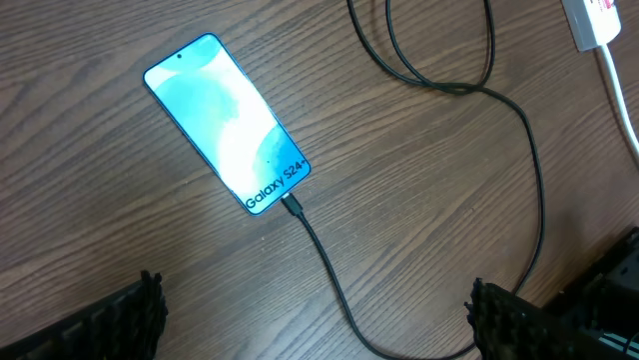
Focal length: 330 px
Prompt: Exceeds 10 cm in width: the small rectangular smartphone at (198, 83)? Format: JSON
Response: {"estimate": false}

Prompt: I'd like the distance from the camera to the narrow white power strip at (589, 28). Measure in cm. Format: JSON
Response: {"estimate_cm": 42.7}

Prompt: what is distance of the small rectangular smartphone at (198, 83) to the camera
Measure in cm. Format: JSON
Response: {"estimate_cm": 28.2}

